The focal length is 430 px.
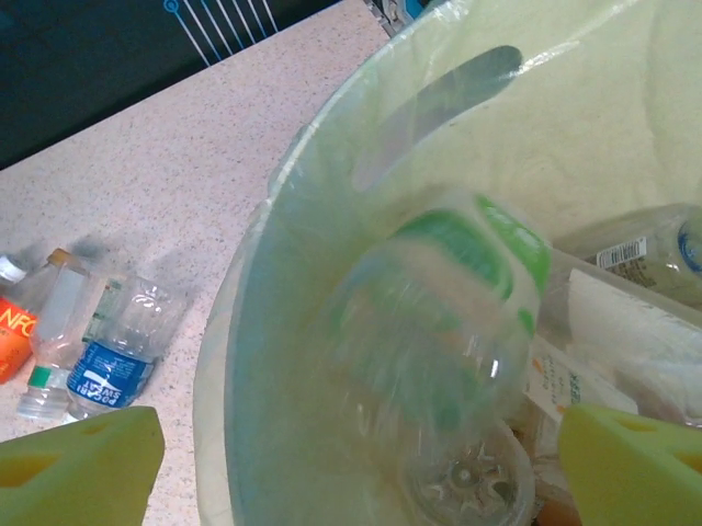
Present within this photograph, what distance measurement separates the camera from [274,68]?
0.57m

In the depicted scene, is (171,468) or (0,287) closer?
(171,468)

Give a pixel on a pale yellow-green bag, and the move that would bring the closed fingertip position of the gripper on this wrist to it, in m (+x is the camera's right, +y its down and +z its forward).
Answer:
(263, 274), offset (-0.028, -0.032, 0.037)

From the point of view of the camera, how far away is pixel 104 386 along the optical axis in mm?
387

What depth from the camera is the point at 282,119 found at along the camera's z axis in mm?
538

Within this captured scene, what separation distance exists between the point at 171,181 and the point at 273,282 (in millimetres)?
464

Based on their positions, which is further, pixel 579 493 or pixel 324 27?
pixel 324 27

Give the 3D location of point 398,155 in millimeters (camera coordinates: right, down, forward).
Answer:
(19, -46, 177)

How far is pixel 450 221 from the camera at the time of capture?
0.18 meters

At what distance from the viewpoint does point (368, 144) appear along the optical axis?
0.528ft

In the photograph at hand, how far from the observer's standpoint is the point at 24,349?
1.480 ft

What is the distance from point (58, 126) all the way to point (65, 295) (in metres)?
0.30

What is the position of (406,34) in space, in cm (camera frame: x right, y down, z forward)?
(1.8, -7.7, 14.1)

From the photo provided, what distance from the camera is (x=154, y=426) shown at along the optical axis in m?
0.09

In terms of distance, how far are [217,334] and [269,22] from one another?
60.8cm

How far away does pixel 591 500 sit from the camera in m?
0.08

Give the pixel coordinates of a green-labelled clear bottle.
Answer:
(461,318)

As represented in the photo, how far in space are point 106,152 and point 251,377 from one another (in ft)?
1.91
